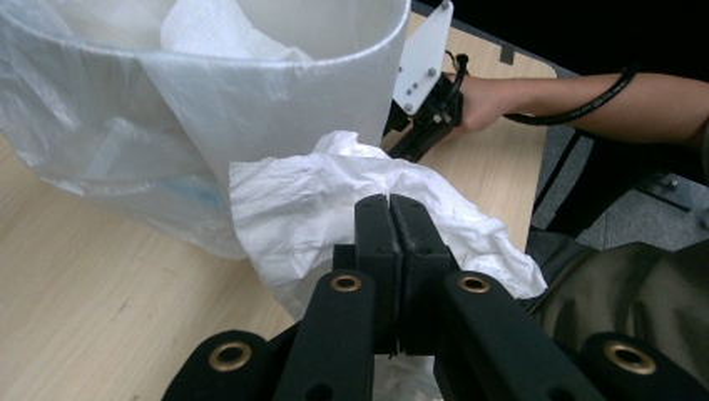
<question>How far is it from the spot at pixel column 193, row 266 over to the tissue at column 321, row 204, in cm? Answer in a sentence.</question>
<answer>The distance from the spot at pixel column 193, row 266 to the tissue at column 321, row 204 is 27.8 cm.</answer>
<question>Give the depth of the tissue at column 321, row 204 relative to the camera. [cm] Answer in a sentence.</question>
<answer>The z-distance from the camera to the tissue at column 321, row 204 is 12.3 cm.</answer>
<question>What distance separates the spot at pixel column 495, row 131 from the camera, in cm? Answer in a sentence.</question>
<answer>The camera sees the spot at pixel column 495, row 131 at a depth of 49.3 cm.</answer>
